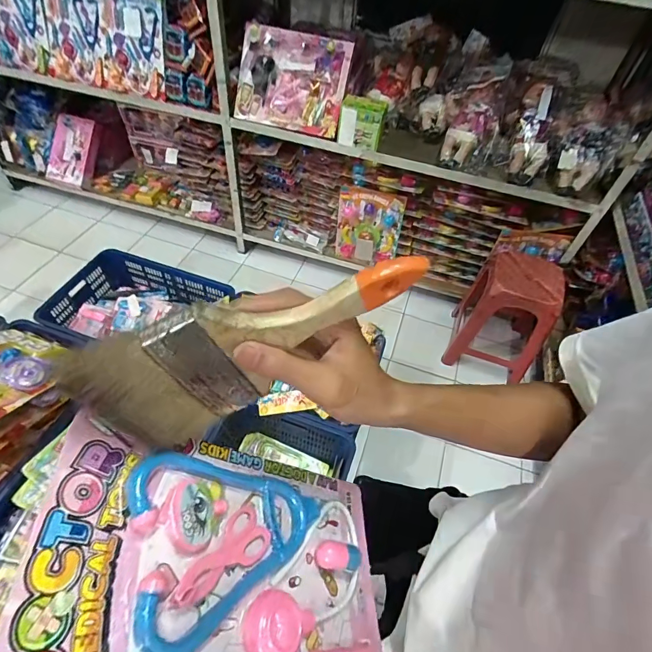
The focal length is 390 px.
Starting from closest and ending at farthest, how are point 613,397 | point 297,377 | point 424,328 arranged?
point 297,377 → point 613,397 → point 424,328

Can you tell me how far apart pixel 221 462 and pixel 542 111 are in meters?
1.688

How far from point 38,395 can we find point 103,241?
136.0 centimetres

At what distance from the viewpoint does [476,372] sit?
182.8cm

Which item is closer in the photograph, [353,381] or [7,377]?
[353,381]

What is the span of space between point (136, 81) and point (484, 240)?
1652mm

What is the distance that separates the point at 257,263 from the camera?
216.0 cm

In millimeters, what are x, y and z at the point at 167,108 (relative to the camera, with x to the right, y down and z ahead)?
(-678, -933, 1676)

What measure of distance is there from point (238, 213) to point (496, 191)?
1.273 metres

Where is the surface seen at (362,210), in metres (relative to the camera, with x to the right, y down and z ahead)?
(0.169, -0.537, 1.818)

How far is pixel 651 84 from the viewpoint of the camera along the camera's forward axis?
1415mm

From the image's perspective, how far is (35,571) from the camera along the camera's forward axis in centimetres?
19.9

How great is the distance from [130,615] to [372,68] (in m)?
1.925

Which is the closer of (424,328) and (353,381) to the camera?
(353,381)

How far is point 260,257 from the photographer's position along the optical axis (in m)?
2.163

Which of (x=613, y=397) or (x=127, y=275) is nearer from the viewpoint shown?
(x=613, y=397)

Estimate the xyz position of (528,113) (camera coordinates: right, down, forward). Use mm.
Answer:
(748, -783, 1440)

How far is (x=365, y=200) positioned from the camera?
1768 millimetres

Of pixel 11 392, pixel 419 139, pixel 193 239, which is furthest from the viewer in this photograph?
pixel 193 239

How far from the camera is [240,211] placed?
2.074 m

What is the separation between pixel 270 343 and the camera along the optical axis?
0.245 metres

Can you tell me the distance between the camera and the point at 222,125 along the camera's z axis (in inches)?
66.33

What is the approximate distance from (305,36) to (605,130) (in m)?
1.157
